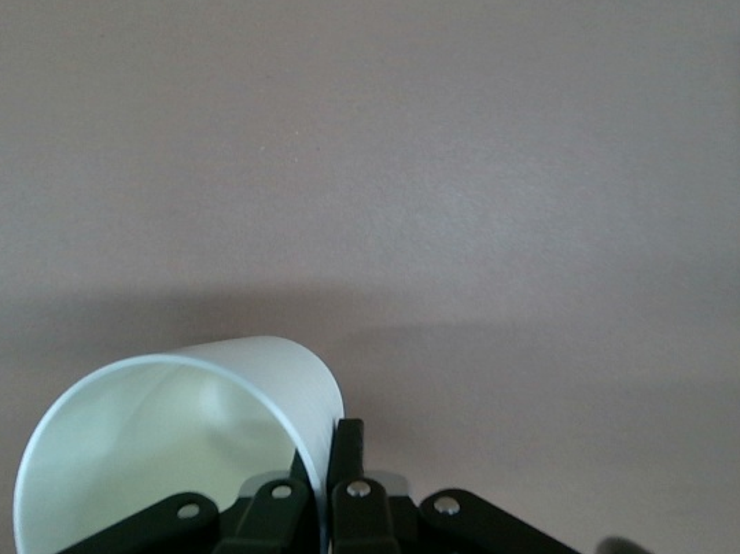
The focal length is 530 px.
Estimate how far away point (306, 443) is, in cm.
13.1
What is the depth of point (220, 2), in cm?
25.3
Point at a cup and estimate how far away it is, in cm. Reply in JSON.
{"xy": [201, 418], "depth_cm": 20.8}
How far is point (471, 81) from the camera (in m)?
0.253
